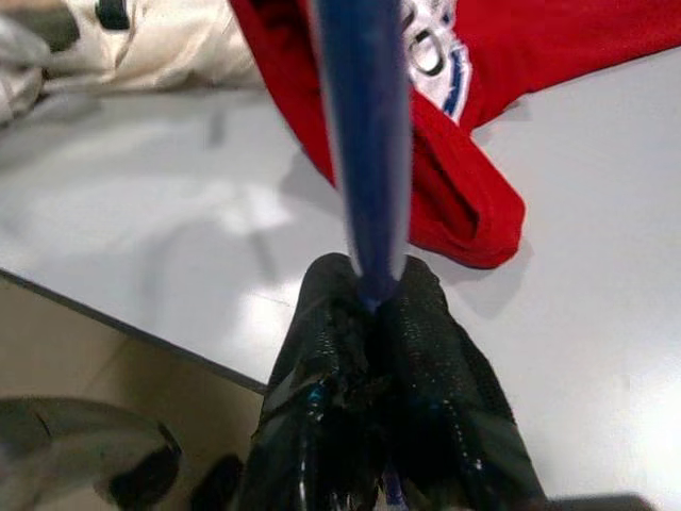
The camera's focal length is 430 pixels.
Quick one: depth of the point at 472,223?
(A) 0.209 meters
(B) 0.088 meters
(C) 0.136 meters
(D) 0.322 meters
(A)
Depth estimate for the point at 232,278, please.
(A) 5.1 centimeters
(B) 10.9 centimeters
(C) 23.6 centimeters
(C)
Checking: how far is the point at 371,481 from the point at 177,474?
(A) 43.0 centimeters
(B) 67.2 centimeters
(B)
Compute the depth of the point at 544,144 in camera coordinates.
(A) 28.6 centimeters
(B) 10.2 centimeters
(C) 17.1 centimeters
(A)
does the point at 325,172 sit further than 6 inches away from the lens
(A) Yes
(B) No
(A)
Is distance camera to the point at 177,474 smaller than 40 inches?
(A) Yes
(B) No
(A)
